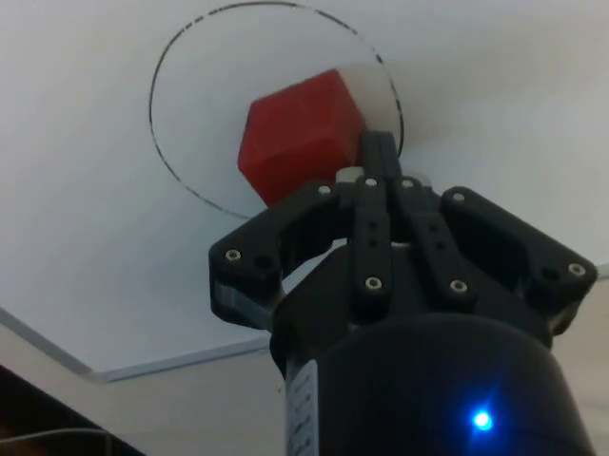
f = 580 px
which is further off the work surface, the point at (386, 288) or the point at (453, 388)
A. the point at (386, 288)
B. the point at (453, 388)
B

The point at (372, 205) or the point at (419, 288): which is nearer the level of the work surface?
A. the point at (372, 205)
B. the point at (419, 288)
A

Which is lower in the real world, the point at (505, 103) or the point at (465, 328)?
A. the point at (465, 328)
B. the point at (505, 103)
B

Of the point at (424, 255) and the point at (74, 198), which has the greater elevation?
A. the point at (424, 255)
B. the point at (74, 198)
A

